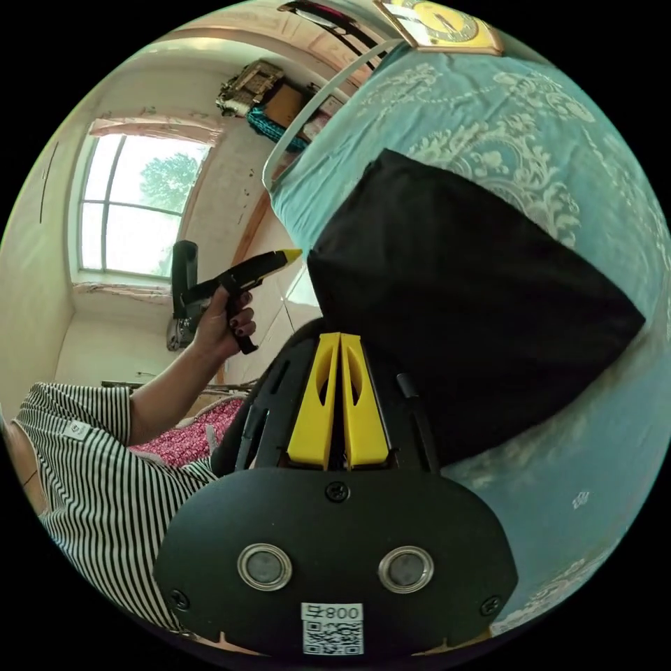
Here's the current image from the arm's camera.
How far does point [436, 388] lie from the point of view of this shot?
Approximately 0.20 m.
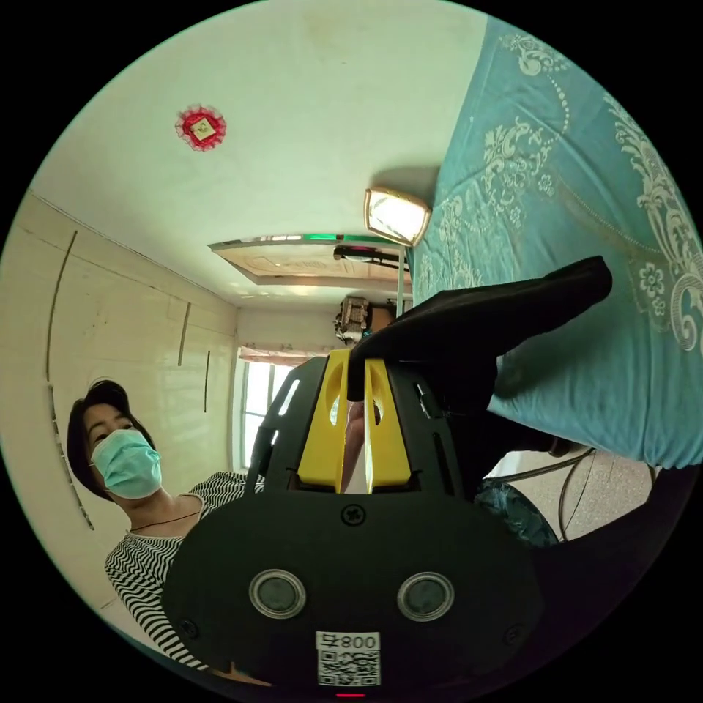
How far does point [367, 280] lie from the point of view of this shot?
Approximately 2.73 m.
